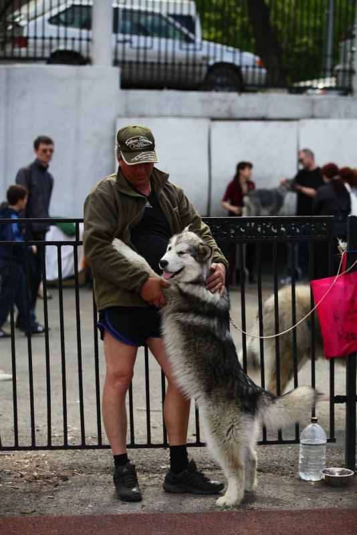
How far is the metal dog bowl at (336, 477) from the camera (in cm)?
806.0
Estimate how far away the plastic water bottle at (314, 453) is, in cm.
826.5
